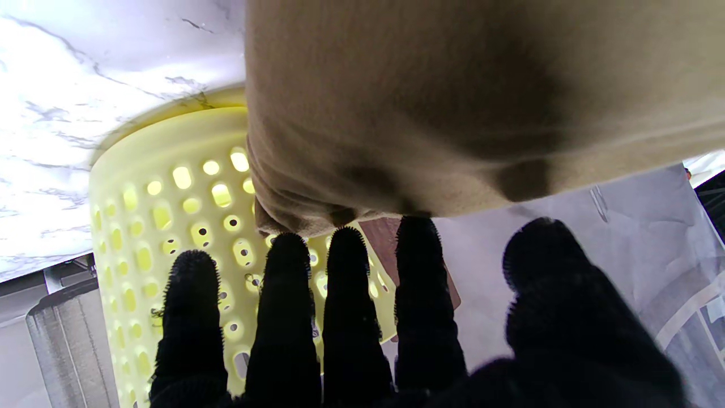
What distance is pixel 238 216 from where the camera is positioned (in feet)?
0.568

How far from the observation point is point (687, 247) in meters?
0.820

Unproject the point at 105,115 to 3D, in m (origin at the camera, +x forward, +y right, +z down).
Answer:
(0.162, -0.132, -0.048)

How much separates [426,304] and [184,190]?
0.142m

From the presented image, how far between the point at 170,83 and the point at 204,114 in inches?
0.92

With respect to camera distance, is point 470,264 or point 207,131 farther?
point 470,264

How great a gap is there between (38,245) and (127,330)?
0.677 ft

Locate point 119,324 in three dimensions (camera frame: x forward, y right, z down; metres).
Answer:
(0.172, -0.133, 0.066)

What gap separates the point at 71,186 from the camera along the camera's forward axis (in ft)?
0.697

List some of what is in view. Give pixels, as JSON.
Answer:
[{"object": "brown cloth", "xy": [453, 102]}]

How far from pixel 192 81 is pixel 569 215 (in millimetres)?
842

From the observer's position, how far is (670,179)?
822mm

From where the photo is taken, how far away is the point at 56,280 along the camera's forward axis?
369 millimetres

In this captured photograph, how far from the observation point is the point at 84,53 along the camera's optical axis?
0.124m

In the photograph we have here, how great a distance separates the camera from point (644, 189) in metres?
0.798

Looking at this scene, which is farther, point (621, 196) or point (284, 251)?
point (621, 196)

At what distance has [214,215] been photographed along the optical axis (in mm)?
170

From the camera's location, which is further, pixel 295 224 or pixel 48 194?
pixel 48 194
